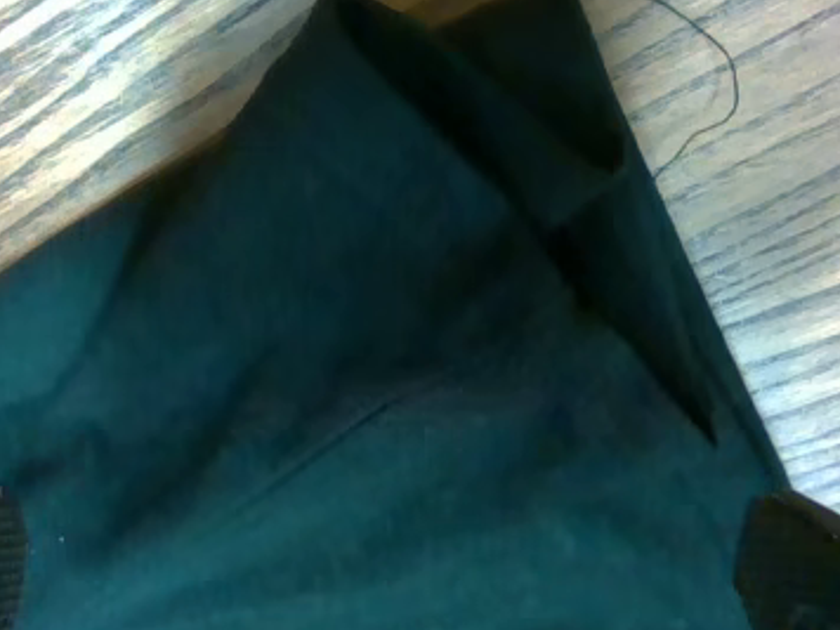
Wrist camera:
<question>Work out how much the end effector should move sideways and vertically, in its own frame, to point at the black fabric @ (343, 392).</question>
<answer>In gripper coordinates, pointing the fingers straight at the black fabric @ (343, 392) calls for a shift of 0.3 inches to the left and 1.2 inches down.</answer>
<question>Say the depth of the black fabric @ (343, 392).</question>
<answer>The estimated depth of the black fabric @ (343, 392) from the camera is 6.7 inches.</answer>
